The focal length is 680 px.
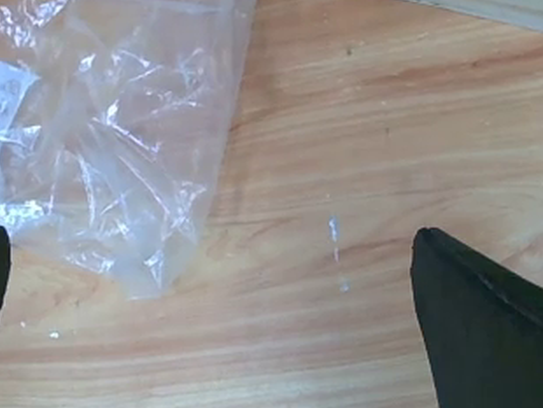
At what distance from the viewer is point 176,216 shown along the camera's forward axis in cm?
41.3

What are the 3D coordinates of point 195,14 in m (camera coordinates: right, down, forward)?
(-0.049, -0.120, 0.425)

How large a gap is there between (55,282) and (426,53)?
270mm

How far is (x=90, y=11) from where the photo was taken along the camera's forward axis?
0.459 m

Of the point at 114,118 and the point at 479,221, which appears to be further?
the point at 114,118

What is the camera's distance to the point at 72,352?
0.425m

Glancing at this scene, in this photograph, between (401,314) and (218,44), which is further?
(218,44)

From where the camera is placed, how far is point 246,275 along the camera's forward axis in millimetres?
395

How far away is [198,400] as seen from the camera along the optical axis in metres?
0.393

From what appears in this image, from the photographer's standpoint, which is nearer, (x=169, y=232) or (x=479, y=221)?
(x=479, y=221)

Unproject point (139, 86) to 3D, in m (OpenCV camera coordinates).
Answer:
(-0.087, -0.077, 0.437)

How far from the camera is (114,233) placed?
0.423 meters

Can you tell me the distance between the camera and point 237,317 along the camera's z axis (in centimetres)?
39.3

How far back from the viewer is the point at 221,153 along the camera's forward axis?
412mm

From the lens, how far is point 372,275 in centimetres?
37.2

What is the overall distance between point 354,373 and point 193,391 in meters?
0.094

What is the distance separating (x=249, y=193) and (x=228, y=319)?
74 mm

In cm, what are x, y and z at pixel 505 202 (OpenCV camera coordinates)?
(11.9, -0.1, 35.5)

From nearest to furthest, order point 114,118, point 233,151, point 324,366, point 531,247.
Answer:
1. point 531,247
2. point 324,366
3. point 233,151
4. point 114,118

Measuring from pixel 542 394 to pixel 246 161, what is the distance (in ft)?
1.059

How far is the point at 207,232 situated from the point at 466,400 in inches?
11.66

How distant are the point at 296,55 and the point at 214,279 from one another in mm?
142

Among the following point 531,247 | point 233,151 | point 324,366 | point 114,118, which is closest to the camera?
point 531,247
